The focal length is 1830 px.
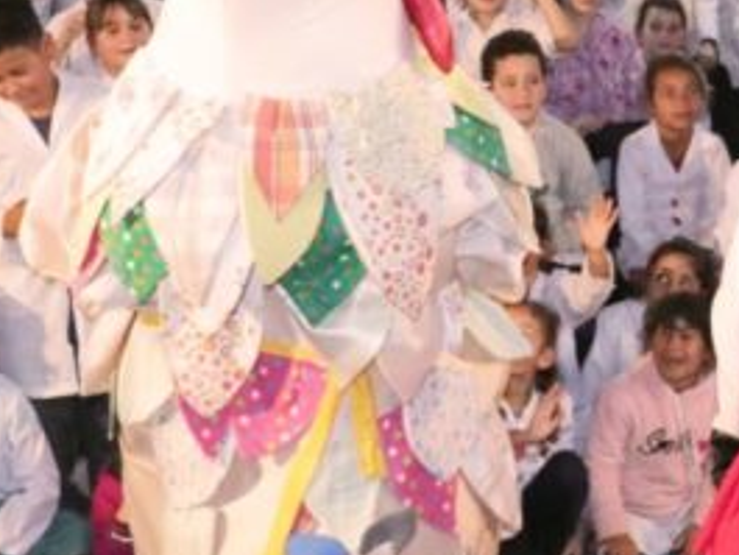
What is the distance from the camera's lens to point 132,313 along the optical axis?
2.46 meters

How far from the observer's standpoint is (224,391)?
2342mm

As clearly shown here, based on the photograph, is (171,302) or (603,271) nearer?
(171,302)

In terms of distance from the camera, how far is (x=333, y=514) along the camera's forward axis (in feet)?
7.82

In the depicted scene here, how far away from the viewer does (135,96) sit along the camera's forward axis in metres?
2.36

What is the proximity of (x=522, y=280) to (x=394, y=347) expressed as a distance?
10.6 inches

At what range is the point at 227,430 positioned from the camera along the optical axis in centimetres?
238

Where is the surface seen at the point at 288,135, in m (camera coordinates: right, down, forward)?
(-0.10, -0.18, 2.28)

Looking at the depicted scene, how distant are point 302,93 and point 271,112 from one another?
0.15ft

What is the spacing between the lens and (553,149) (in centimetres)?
423

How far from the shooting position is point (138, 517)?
101 inches

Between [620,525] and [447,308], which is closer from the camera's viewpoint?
[447,308]

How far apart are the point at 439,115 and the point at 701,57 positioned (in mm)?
3242

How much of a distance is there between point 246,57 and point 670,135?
2.17m

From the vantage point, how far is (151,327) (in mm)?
2441

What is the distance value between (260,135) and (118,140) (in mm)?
190

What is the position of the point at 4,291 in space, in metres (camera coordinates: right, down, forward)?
(-0.68, 0.03, 3.58)

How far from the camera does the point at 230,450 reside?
2384 mm

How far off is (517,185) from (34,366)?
55.1 inches

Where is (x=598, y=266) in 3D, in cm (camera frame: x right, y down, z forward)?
(41, -2, 327)

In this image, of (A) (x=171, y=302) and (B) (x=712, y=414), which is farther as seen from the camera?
(B) (x=712, y=414)
